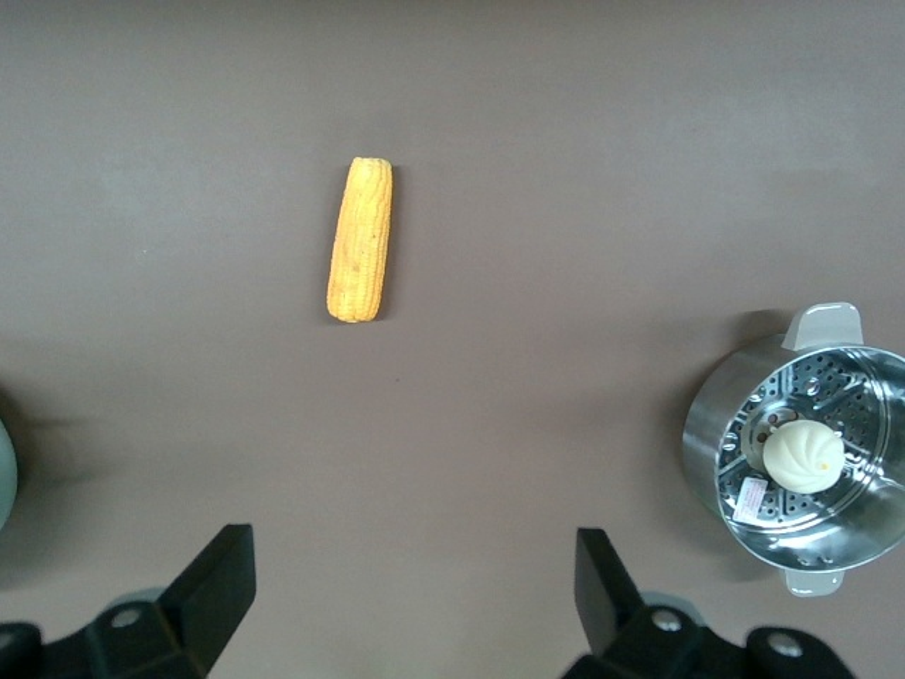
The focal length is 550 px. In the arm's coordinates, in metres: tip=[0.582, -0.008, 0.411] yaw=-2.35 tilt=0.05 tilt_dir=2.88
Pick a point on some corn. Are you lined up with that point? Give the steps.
Corn: at (362, 227)
Where the gripper would land: (431, 334)
Error right in the picture ≈ -0.060 m
Error up in the picture ≈ 0.109 m
Picture right, in the arm's axes = (cos(yaw), sin(yaw)) = (cos(-2.35), sin(-2.35)) = (-0.703, -0.711)
Picture up, in the arm's axes = (-sin(yaw), cos(yaw)) = (0.711, -0.703)
Move = error right · picture right + error up · picture up = -0.060 · (-0.703, -0.711) + 0.109 · (0.711, -0.703) = (0.120, -0.034) m
New position = tip + move = (0.582, -0.008) + (0.120, -0.034) = (0.702, -0.042) m
Distance to move = √(0.120² + (-0.034)²) = 0.125 m
Lined up (within 0.02 m)? 0.125 ≥ 0.02, so no
